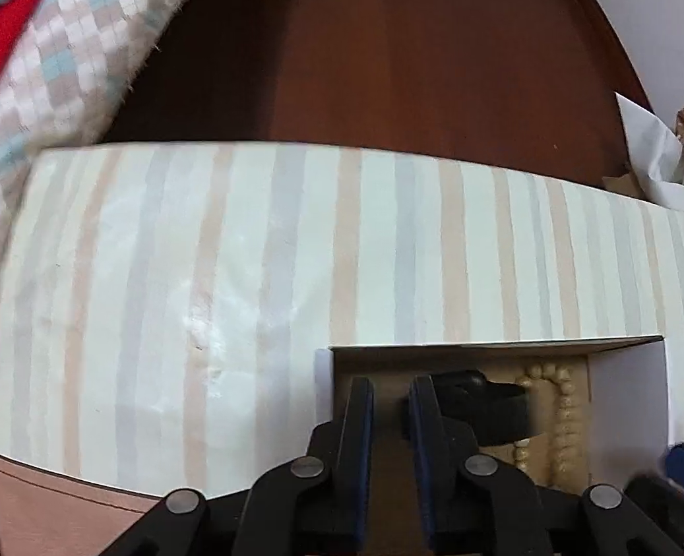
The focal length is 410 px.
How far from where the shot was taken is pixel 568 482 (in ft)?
0.67

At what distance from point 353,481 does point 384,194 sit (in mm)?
195

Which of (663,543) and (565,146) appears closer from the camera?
(663,543)

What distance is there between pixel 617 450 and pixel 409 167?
0.743 feet

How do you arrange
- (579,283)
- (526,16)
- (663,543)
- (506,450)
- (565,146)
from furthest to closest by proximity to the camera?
1. (526,16)
2. (565,146)
3. (579,283)
4. (506,450)
5. (663,543)

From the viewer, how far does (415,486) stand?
0.667 feet

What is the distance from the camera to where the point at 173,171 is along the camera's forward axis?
239 mm

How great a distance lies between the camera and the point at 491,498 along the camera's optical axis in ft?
0.21

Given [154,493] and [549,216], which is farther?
[549,216]

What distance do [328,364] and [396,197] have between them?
13.5cm

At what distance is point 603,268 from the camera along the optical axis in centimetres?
25.0

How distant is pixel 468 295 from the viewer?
0.23 m

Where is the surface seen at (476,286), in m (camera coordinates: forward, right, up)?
(0.237, 0.082, -0.005)

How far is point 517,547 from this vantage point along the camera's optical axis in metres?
0.05

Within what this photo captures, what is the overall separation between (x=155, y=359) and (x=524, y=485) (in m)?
0.20

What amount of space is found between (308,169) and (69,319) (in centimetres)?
17.9

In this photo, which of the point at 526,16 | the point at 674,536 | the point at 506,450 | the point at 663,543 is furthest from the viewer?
the point at 526,16

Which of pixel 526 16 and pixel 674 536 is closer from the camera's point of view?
pixel 674 536

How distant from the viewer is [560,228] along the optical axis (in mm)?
254

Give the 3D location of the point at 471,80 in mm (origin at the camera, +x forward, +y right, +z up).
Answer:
(863, 304, 483)

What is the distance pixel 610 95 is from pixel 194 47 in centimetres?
116.4

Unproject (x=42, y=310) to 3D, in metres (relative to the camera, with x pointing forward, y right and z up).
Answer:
(0.207, -0.194, -0.020)

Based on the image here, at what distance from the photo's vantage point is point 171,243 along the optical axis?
0.746 ft
